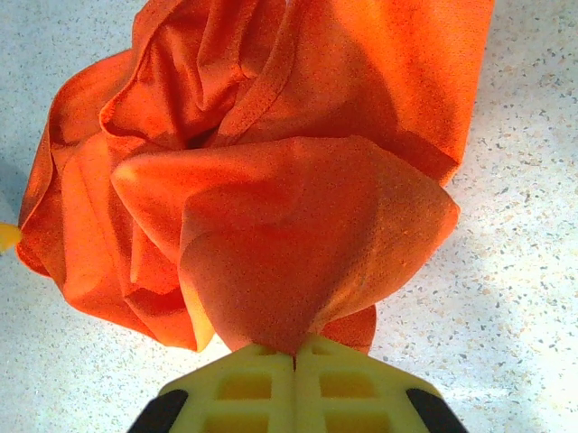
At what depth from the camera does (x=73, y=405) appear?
0.394m

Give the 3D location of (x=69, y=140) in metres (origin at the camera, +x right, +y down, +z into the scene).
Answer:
(-0.220, -0.080, 0.350)

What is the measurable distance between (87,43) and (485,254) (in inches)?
16.25

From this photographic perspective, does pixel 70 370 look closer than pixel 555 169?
No

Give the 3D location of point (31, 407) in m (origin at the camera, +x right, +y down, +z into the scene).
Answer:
(-0.316, 0.229, 0.428)

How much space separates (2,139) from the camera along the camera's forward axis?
429 mm

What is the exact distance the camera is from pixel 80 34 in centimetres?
36.3

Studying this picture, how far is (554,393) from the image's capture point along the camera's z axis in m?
0.207

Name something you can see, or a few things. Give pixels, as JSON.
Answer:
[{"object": "t-shirt", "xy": [271, 207]}]

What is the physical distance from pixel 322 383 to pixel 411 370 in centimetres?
19.9

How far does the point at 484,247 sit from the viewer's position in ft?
0.718

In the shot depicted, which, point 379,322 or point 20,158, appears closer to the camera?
point 379,322

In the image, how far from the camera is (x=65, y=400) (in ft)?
1.312

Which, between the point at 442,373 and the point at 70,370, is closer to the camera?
the point at 442,373

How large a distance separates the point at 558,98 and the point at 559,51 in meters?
0.026

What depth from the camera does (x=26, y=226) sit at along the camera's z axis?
376 mm

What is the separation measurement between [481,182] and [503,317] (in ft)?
0.278

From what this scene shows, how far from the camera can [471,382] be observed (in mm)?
225
